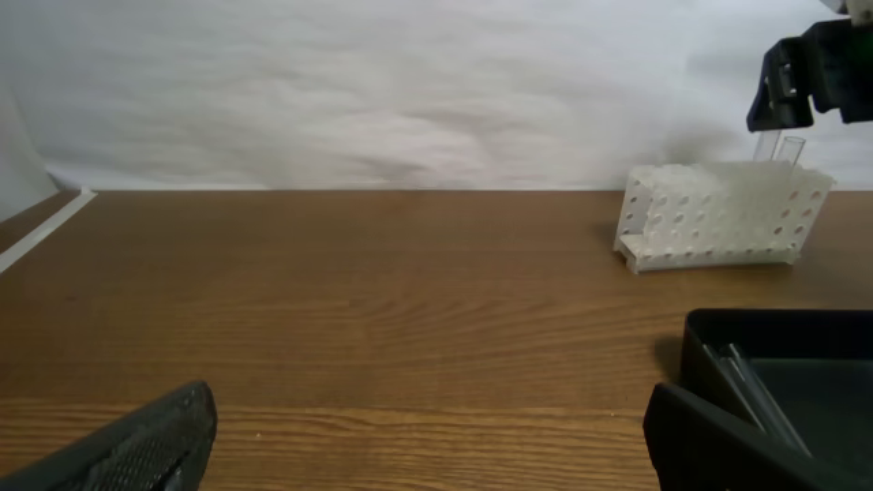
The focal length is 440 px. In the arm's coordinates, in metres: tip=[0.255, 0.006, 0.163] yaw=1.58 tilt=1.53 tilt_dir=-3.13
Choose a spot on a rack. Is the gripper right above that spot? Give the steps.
Rack: pixel (716, 217)
Spot straight below the gripper: below the image
Error right in the image ≈ 0.258 m
Error up in the image ≈ 0.334 m
Image right, in the arm's axes = (cos(yaw), sin(yaw)) = (cos(1.58), sin(1.58)) = (-0.009, 1.000)
Image up, in the arm's axes = (-sin(yaw), cos(yaw)) = (-1.000, -0.009)
Move = error right × image right + error up × image up = 0.258 × (-0.009, 1.000) + 0.334 × (-1.000, -0.009) = (-0.336, 0.255) m
New position = tip + move = (0.255, 0.006) + (-0.336, 0.255) = (-0.081, 0.261) m
Length of the move = √((-0.336)² + 0.255²) = 0.422 m
Lined up (within 0.02 m)? 0.422 ≥ 0.02, so no
